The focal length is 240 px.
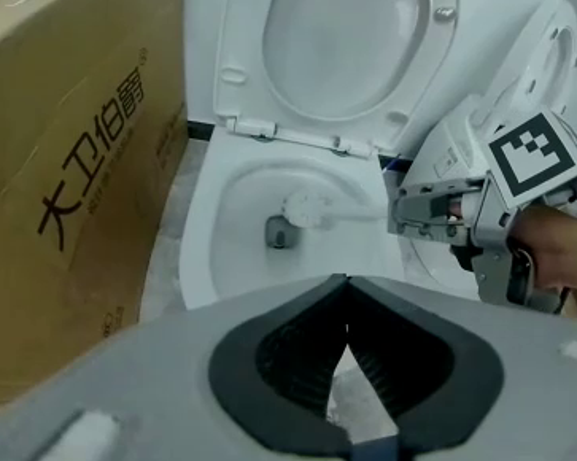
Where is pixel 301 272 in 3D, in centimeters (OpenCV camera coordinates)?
(2.7, 9.5, 55.4)

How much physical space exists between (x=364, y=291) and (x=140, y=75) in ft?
1.81

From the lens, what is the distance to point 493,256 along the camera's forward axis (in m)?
0.16

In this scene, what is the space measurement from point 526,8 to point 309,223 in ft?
2.98

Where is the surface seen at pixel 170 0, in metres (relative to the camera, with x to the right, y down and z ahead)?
(-0.292, -0.465, 0.360)

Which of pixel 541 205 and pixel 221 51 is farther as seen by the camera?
pixel 221 51

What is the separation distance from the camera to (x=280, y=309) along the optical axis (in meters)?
0.09

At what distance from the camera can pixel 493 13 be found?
0.33 metres

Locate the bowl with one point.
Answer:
(223, 234)

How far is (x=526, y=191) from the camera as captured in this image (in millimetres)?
114

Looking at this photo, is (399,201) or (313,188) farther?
(313,188)

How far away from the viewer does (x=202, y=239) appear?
0.35 meters

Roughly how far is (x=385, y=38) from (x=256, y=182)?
0.36m

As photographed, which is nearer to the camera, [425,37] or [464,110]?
[425,37]

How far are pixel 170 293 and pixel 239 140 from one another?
18.46 inches

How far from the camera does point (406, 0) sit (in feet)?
0.68

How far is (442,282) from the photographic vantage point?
802mm

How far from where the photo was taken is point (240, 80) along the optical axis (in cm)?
32.6
